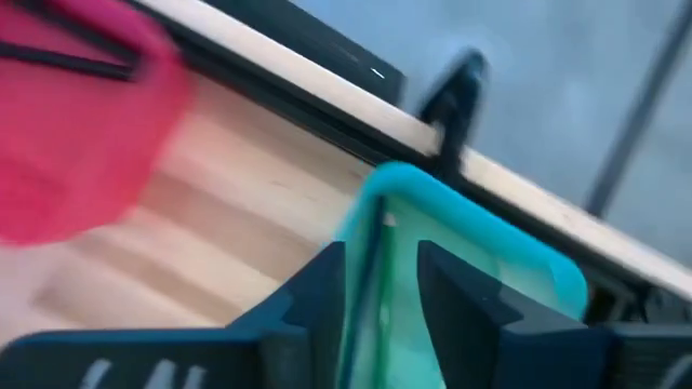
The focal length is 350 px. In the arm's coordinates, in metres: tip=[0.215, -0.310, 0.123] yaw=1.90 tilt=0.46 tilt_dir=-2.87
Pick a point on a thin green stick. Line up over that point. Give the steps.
Thin green stick: pixel (387, 270)
Spot straight below the gripper: (365, 242)
Error right in the image ~ 0.016 m
Error up in the image ~ -0.019 m
Image right, in the arm's axes = (cos(yaw), sin(yaw)) = (cos(1.90), sin(1.90)) = (-0.323, 0.946)
Image up, in the arm's axes = (-sin(yaw), cos(yaw)) = (-0.946, -0.323)
Move = error right * image right + error up * image up = 0.016 * (-0.323, 0.946) + (-0.019) * (-0.946, -0.323) = (0.013, 0.021) m
New position = tip + move = (0.215, -0.310) + (0.013, 0.021) = (0.228, -0.289) m
Distance to move = sqrt(0.013**2 + 0.021**2) = 0.025 m
Lined up already (within 0.02 m)? 0.025 >= 0.02, so no
